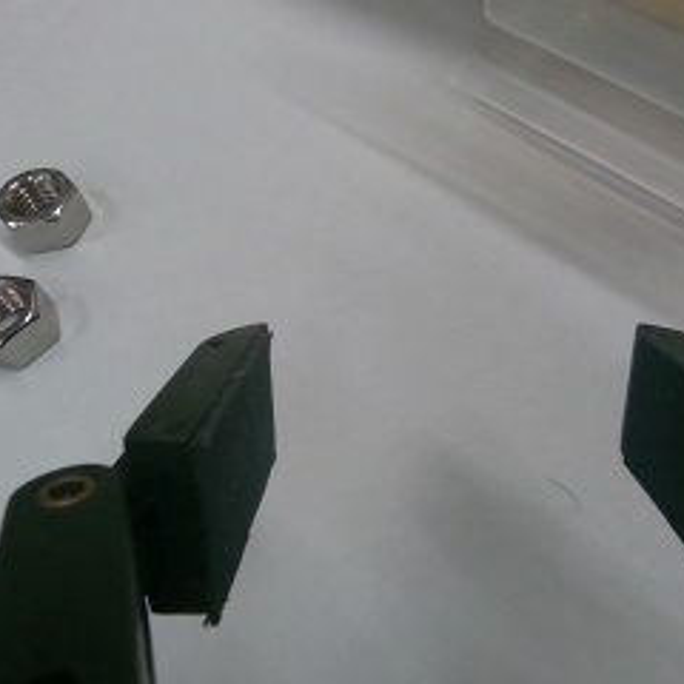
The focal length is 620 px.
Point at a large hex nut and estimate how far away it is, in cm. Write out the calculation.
Position in the image: (44, 209)
Edges: (24, 172), (61, 246)
Apparent size = √((61 − 24)² + (246 − 172)²) = 83 px
Actual size ≈ 2.4 cm
Depth = focal length × actual size / apparent size = 620 × 2.4 / 83 = 17.9 cm
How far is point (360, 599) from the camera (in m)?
0.129
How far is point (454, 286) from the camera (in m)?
0.168
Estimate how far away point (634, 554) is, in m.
0.133
